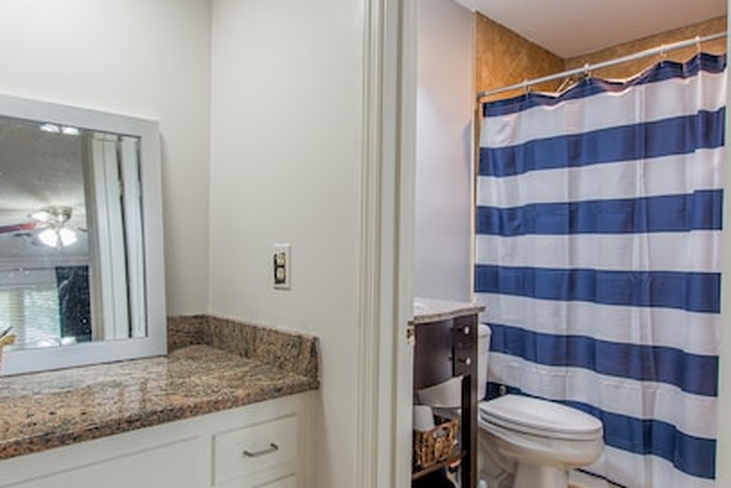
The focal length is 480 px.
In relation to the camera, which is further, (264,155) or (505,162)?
(505,162)

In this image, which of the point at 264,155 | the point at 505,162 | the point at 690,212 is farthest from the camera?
the point at 505,162

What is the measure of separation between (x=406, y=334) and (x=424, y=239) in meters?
1.32

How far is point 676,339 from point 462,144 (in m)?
1.37

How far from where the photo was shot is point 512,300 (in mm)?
2748

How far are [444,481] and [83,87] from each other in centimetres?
191

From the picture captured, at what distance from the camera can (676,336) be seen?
2.35 meters

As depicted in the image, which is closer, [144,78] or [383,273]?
[383,273]

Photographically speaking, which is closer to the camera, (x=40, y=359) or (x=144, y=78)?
(x=40, y=359)

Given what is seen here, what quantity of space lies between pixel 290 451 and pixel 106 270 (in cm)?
76

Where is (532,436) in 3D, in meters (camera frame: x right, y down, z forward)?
(0.68, 0.81, 2.11)

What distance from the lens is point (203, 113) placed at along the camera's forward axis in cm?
167

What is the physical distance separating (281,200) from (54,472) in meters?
0.86

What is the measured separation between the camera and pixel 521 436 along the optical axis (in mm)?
2140

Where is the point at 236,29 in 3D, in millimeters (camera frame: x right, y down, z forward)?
(-442, -721, 1592)

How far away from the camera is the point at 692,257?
7.55ft

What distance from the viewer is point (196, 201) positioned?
1650mm

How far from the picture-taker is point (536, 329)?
2.68 meters

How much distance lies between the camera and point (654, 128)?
242 cm

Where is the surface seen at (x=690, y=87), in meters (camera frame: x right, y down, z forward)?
(1.42, -0.70, 2.35)

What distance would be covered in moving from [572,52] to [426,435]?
2.78 meters

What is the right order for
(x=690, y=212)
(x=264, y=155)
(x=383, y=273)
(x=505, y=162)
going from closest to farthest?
1. (x=383, y=273)
2. (x=264, y=155)
3. (x=690, y=212)
4. (x=505, y=162)

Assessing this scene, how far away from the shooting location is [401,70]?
1.21 metres
